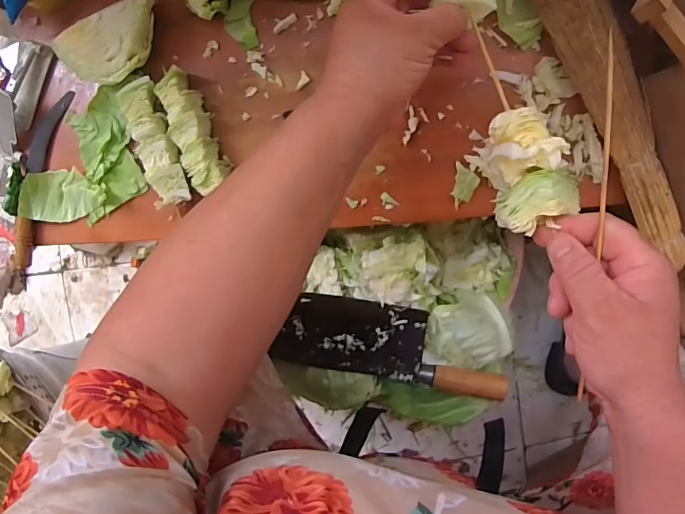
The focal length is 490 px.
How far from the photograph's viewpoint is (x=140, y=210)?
0.522 meters

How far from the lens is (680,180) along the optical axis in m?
0.398

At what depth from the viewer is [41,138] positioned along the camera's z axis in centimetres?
52.1

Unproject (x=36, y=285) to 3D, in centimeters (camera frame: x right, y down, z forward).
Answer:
(-63.7, 7.9, 86.7)

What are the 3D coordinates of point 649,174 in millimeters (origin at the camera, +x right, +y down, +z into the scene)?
(282, -71, 385)

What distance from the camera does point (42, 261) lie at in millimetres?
845

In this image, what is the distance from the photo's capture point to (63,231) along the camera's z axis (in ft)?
1.773

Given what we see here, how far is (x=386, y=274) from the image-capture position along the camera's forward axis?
52.6 cm

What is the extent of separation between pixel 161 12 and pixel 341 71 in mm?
322

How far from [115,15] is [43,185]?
0.228m

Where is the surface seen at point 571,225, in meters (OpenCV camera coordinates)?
(0.134, -0.017, 0.267)

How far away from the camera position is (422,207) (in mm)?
465

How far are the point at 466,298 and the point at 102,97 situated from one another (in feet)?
1.579

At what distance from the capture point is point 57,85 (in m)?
0.521

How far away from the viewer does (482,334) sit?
0.537m
